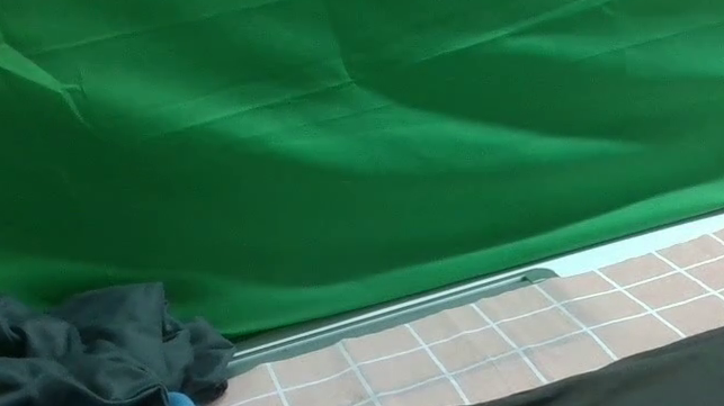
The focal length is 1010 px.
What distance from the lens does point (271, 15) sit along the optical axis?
2.104 ft

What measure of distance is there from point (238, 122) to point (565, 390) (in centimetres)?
26.3

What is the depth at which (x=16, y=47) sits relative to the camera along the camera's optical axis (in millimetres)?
608

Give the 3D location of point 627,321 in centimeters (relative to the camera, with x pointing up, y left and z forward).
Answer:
(-7.5, -17.0, 63.5)

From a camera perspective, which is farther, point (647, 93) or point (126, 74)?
point (647, 93)

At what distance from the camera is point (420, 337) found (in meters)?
0.661

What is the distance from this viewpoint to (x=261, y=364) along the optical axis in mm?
662

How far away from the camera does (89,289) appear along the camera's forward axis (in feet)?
2.156

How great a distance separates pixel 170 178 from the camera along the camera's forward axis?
64.9 cm

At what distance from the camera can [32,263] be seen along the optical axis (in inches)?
25.35

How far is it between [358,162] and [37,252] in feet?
0.674

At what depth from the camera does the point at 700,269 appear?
68.1 centimetres

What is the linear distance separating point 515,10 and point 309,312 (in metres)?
0.247

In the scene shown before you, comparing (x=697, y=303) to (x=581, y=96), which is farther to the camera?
(x=581, y=96)

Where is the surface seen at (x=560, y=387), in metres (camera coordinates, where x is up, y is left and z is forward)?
(-0.104, -0.111, 0.558)

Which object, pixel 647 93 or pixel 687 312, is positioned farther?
pixel 647 93

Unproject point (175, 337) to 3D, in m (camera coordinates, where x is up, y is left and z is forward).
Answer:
(-0.083, 0.113, 0.630)

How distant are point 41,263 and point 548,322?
318mm

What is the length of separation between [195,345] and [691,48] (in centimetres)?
40.5

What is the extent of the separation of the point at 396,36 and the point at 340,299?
0.182m

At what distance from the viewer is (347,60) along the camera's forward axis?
2.171 ft
